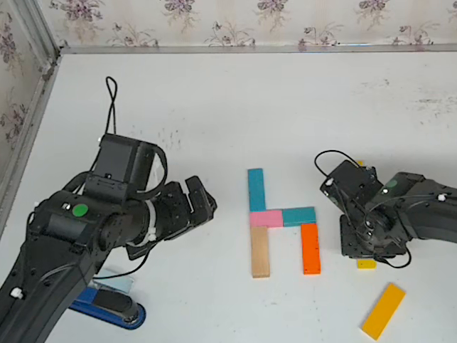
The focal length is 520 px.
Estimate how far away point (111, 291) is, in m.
0.84
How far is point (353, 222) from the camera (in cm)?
83.6
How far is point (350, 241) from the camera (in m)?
0.82
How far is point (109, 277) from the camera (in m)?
0.63
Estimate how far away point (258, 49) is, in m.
1.27
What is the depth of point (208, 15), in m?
1.20
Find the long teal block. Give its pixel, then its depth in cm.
(257, 202), 96.9 cm
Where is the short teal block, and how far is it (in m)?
(293, 217), 0.942 m
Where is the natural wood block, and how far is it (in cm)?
(259, 242), 91.6 cm
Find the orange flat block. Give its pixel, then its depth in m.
(311, 265), 0.891 m
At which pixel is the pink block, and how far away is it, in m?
(269, 218), 0.942 m
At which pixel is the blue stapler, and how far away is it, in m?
(116, 309), 0.804 m
